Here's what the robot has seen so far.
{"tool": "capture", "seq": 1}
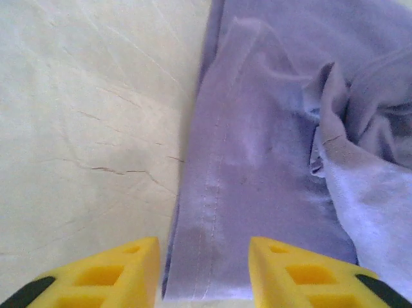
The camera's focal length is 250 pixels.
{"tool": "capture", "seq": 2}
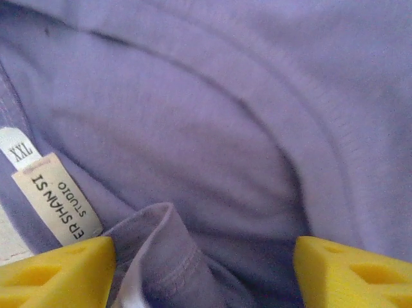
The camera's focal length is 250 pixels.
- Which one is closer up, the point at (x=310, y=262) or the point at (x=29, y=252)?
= point at (x=310, y=262)
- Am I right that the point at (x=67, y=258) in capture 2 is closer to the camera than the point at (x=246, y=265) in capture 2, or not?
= Yes
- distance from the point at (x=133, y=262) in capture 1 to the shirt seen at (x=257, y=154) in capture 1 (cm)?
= 10.2
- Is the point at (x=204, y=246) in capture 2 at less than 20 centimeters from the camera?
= Yes
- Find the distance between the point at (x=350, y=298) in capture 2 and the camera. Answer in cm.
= 6.1
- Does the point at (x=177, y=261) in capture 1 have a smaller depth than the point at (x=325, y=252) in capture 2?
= No
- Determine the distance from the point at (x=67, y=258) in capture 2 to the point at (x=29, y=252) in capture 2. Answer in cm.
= 8.9
